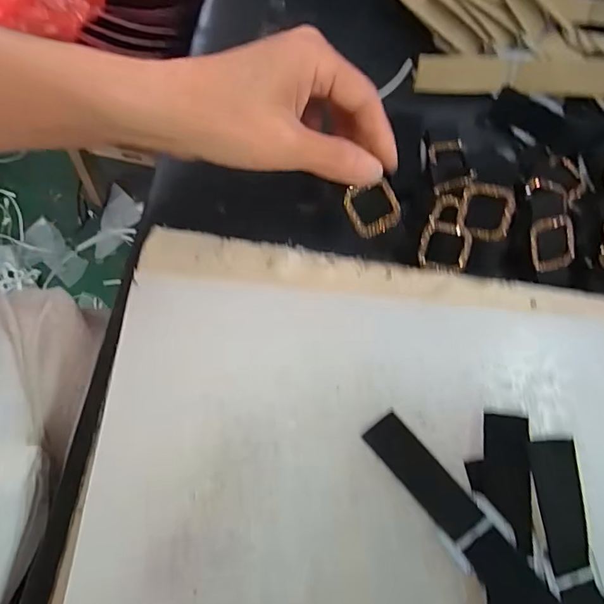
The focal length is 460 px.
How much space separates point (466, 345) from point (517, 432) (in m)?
0.047

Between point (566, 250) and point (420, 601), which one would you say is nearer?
point (420, 601)

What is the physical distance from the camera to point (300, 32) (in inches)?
8.65

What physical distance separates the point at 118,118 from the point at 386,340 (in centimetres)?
16.8

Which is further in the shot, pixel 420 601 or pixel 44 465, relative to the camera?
pixel 44 465

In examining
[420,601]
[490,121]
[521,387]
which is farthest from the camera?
[490,121]

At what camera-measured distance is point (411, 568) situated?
20.5 cm

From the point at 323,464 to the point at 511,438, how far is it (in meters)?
0.087

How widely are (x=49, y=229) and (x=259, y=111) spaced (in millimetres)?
1053

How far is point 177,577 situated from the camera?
207 millimetres

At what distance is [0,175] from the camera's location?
1131mm

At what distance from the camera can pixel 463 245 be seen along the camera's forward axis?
0.268 m

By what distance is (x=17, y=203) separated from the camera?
111.1cm

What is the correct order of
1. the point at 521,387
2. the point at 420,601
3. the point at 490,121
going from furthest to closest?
the point at 490,121, the point at 521,387, the point at 420,601

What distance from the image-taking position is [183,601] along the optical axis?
204 millimetres

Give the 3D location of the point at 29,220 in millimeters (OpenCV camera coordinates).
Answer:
(-645, -194, 1099)

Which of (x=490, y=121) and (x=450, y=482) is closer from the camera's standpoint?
(x=450, y=482)

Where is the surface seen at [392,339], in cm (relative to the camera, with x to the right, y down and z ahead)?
(4.6, 1.9, 23.6)

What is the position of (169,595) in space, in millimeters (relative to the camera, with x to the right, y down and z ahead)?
(-59, 130, 206)

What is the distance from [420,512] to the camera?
0.696ft

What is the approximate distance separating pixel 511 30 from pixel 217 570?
0.364 metres

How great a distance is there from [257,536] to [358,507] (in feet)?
0.157

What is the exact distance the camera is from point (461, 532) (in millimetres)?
207
